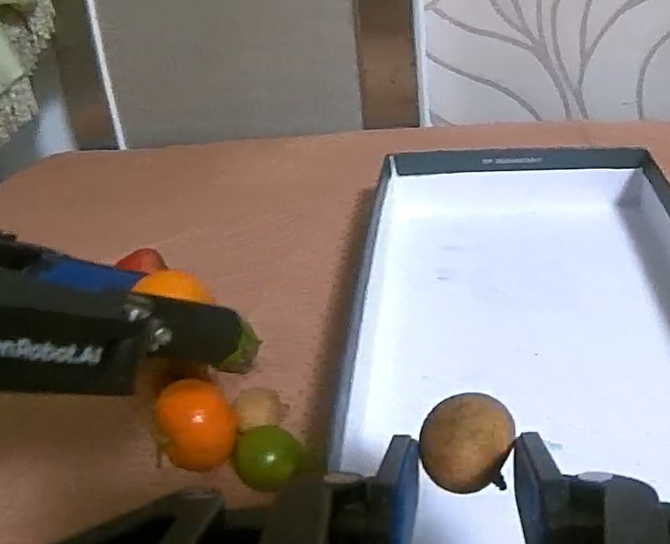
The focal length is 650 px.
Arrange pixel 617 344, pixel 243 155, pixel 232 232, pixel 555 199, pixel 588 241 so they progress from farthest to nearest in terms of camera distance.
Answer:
1. pixel 243 155
2. pixel 232 232
3. pixel 555 199
4. pixel 588 241
5. pixel 617 344

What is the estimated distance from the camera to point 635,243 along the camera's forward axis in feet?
1.229

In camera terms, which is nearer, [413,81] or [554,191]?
[554,191]

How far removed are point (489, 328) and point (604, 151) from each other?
0.529 feet

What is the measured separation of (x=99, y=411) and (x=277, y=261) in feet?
0.491

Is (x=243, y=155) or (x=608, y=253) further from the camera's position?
(x=243, y=155)

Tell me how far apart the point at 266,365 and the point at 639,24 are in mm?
523

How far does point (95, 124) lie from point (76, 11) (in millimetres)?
133

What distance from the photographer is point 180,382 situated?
28.1cm

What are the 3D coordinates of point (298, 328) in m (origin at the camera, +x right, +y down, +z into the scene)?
(-0.020, 0.030, 0.355)

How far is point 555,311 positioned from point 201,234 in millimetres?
250

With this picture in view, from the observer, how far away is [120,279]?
0.243 metres

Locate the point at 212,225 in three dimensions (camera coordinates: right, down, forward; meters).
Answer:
(-0.089, -0.033, 0.471)

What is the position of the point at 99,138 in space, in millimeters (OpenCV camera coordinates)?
(-273, -151, 709)

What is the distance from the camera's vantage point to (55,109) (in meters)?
0.739

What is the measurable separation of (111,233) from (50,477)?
0.237m

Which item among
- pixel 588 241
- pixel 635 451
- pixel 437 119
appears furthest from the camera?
pixel 437 119

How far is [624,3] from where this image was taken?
0.583 m

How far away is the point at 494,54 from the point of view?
64.2 centimetres

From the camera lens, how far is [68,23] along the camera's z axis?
0.633 m

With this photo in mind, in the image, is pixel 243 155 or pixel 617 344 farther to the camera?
pixel 243 155

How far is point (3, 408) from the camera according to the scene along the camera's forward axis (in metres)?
0.333

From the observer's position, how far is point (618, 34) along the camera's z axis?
1.971 ft
